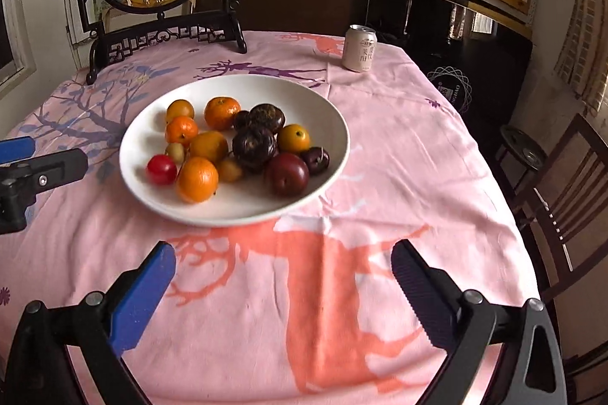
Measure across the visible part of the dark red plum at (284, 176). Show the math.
Physical span ≈ 3.6 cm
Endpoints: (270, 184), (306, 165)
Apparent span = √((306 - 270)² + (184 - 165)²) = 41 px
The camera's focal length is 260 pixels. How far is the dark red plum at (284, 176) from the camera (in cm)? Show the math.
Distance from the camera = focal length × physical span / apparent span = 260 × 3.6 / 41 = 22.8 cm
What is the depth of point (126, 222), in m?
0.217
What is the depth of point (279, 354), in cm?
14.8
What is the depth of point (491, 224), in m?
0.214
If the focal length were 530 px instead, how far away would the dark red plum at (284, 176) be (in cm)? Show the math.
Distance from the camera = focal length × physical span / apparent span = 530 × 3.6 / 41 = 46.5 cm
